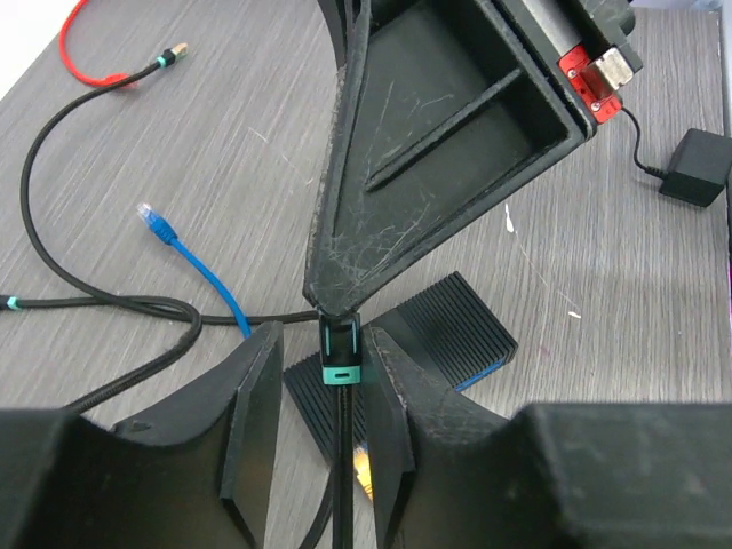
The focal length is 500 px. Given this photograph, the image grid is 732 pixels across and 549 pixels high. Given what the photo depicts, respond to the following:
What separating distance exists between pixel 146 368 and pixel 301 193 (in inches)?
7.38

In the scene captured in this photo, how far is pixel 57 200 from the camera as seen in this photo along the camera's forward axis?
43.7 cm

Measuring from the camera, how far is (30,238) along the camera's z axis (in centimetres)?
41.2

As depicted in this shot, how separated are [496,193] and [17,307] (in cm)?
40.6

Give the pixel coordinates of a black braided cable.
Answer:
[339, 482]

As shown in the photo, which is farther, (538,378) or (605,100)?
(538,378)

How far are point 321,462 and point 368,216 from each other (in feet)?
0.75

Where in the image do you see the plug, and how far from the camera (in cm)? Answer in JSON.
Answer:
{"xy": [339, 353], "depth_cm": 13.6}

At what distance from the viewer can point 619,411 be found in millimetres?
36

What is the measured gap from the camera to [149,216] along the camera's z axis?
0.38m

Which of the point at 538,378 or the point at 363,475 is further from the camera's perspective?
the point at 538,378

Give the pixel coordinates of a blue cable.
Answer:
(189, 257)

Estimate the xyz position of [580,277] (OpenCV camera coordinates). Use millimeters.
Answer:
(153, 2, 367)

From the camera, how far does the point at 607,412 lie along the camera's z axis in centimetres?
3.6

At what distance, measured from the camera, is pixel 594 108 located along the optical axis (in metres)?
0.13

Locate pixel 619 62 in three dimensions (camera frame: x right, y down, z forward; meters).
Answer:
(0.061, -0.051, 0.124)

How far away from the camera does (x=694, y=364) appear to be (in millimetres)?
331

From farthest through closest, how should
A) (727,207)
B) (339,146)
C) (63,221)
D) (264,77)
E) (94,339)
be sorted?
(264,77) > (63,221) > (727,207) > (94,339) > (339,146)

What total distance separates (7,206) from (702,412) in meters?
0.55

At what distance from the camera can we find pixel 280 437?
1.055 ft
